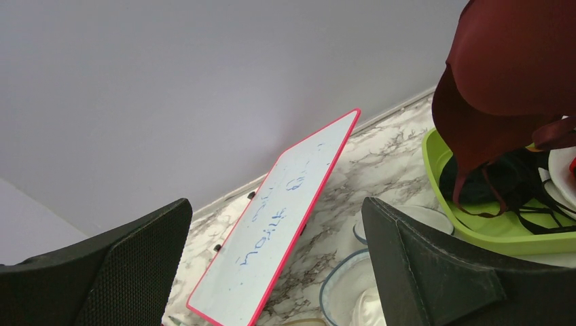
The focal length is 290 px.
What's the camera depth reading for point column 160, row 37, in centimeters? 57.3 centimeters
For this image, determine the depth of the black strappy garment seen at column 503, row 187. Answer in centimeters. 47.4 centimeters
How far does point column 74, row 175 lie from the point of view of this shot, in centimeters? 66.8 centimeters
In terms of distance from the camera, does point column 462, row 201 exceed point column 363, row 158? no
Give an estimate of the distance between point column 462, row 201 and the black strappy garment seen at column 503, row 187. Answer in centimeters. 6.4 centimeters
